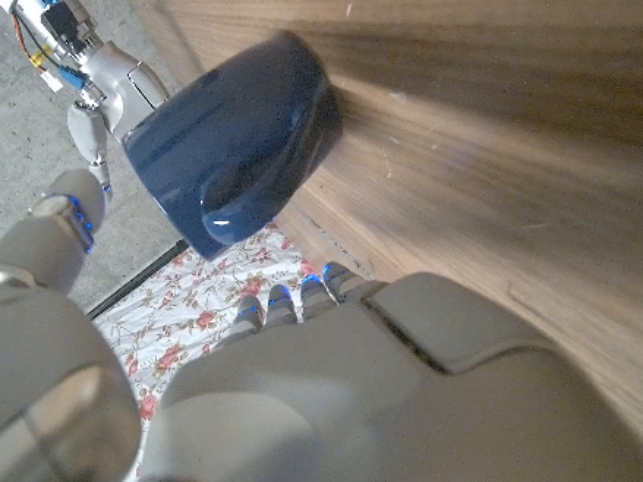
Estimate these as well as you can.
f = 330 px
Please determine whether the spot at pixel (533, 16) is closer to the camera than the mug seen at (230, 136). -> yes
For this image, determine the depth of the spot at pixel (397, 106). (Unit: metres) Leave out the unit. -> 0.141
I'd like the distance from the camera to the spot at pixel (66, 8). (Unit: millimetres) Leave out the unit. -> 280
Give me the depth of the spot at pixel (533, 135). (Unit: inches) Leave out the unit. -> 4.1
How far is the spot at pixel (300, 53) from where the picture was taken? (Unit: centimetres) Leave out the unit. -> 16.6
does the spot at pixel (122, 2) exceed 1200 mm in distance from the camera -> no
